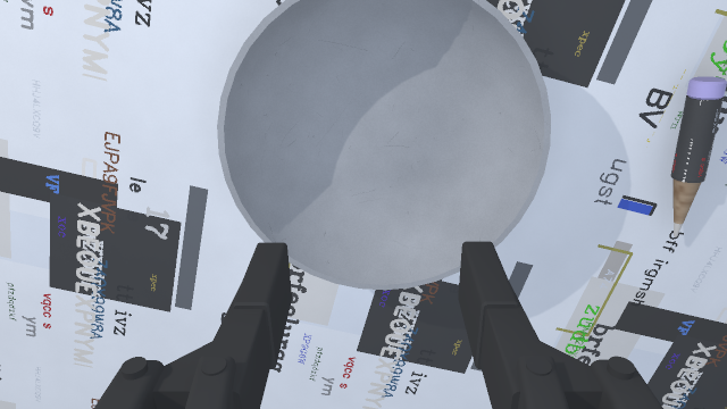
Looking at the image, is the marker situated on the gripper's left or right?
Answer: Right.
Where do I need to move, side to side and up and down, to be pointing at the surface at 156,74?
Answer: Left by 110 mm; up by 28 mm.
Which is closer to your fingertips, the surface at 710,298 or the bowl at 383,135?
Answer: The bowl.
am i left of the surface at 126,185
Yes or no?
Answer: No.
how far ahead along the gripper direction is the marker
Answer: Approximately 123 mm.
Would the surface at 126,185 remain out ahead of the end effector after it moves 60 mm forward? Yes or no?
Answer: Yes.
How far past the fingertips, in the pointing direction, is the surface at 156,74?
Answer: Approximately 137 mm.
